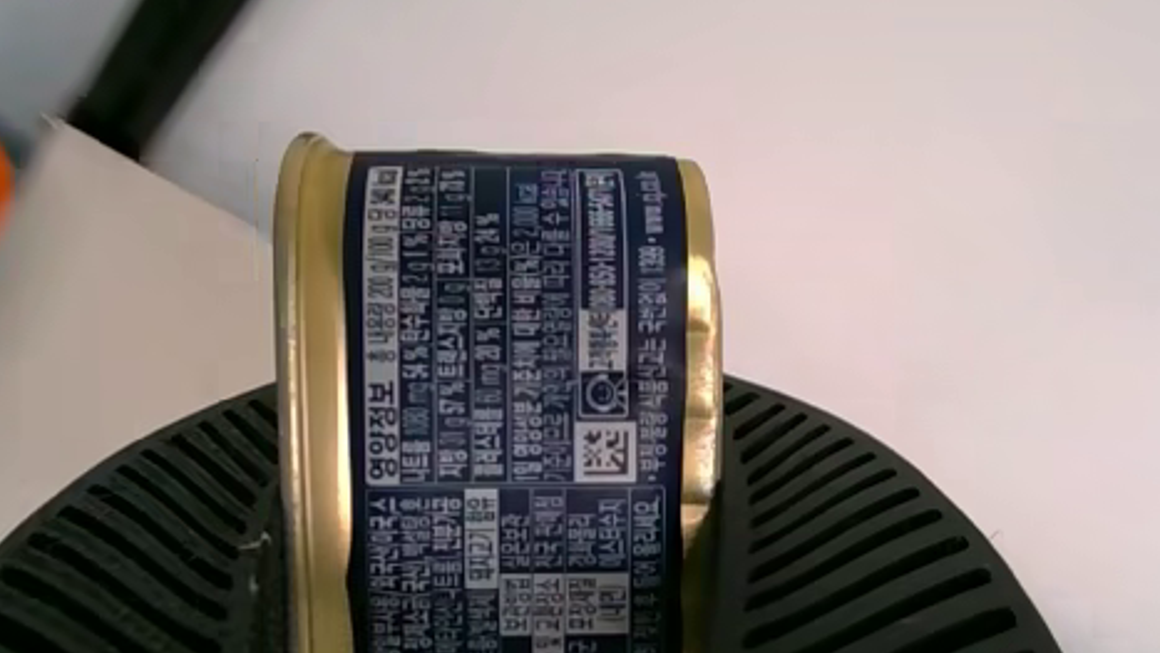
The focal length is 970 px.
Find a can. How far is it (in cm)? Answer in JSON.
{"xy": [515, 351], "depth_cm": 10.2}
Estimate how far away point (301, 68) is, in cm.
48.2
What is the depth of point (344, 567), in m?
0.10
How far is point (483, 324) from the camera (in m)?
0.10
